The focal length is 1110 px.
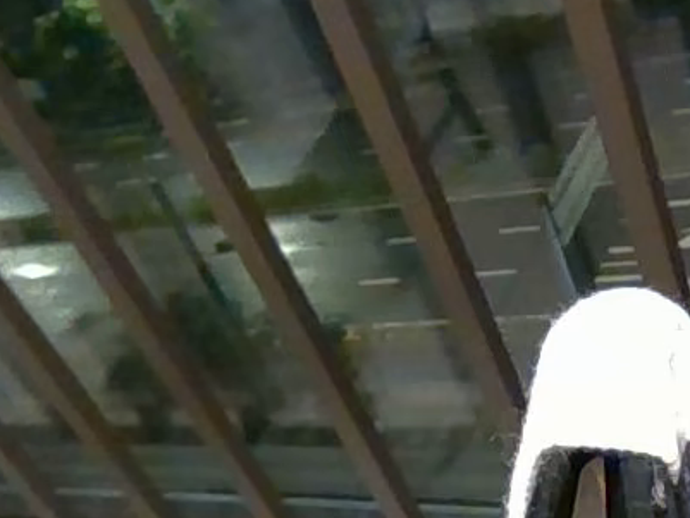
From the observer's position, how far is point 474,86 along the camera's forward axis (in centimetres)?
57.8

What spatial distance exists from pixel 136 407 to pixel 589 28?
1.777 feet

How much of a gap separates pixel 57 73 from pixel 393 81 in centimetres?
22.0

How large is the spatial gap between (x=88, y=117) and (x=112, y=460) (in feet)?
1.152

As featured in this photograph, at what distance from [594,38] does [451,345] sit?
0.249 metres

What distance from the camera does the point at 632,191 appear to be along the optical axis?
56.6 centimetres

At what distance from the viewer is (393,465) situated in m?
0.817

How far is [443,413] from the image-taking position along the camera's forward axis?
2.506 feet

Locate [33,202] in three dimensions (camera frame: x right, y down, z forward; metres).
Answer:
(-0.198, -0.035, 0.803)

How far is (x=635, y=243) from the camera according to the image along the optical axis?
0.586 metres

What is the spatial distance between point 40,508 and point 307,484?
0.309 m

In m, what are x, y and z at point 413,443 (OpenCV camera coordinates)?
(0.051, 0.131, 0.805)

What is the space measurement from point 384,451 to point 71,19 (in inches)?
13.63

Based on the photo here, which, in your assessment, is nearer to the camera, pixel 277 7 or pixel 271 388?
pixel 277 7

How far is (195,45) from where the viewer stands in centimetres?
64.6

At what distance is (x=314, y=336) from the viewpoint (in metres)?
0.754

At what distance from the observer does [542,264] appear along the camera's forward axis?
637 mm

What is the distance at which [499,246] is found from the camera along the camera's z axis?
642 mm

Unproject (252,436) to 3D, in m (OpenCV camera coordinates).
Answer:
(-0.068, 0.137, 0.887)
